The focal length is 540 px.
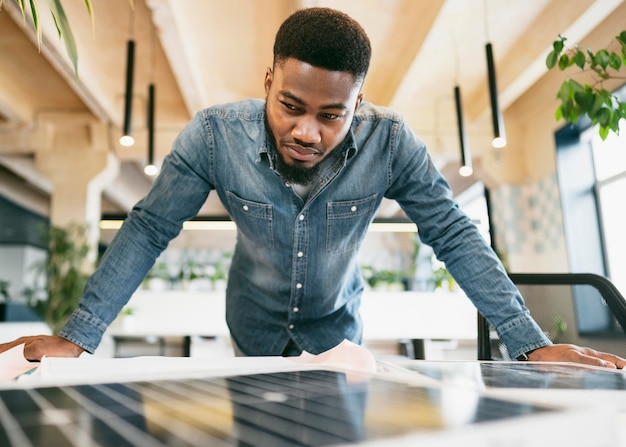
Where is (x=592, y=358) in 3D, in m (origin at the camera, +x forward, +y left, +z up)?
(0.77, -0.40, -0.19)

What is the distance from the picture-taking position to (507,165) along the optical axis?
598 centimetres

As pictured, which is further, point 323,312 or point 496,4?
point 496,4

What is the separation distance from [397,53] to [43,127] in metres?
3.94

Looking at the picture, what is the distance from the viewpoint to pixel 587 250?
16.3 feet

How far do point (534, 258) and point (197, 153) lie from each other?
5.21m

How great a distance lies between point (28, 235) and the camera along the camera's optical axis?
9.61 m

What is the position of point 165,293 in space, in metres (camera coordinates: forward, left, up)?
(4.35, 1.20, -0.57)

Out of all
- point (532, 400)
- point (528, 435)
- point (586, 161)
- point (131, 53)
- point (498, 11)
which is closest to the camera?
point (528, 435)

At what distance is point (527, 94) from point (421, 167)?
5259mm

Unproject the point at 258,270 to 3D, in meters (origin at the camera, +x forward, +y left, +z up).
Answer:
(1.24, 0.13, -0.11)

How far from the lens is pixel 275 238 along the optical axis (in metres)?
1.16

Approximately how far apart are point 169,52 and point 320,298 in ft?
12.3

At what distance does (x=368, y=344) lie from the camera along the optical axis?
210 inches

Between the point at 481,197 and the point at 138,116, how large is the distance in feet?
16.8

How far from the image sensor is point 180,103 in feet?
19.4

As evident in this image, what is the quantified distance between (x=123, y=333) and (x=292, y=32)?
349 cm

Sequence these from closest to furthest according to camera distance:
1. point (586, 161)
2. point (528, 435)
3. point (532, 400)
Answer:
1. point (528, 435)
2. point (532, 400)
3. point (586, 161)

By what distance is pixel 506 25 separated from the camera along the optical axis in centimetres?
445

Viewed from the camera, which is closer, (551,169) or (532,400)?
(532,400)

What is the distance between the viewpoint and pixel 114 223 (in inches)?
214

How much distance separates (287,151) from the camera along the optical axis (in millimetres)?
1060
